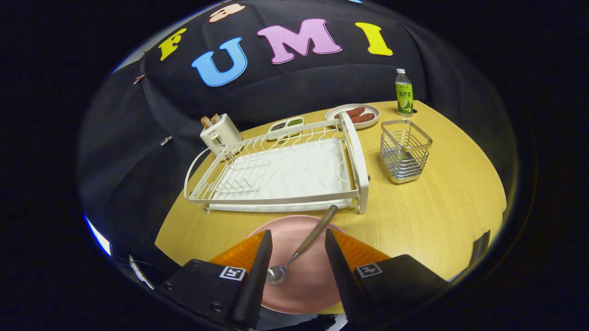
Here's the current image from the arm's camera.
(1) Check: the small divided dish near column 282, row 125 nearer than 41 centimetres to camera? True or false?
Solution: False.
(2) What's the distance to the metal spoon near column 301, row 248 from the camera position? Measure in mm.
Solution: 201
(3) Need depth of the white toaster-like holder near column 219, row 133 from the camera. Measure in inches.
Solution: 19.3
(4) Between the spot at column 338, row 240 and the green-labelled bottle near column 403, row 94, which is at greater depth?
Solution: green-labelled bottle near column 403, row 94
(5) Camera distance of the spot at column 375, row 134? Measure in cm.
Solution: 38.2
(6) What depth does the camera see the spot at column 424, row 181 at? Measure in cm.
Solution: 21.8
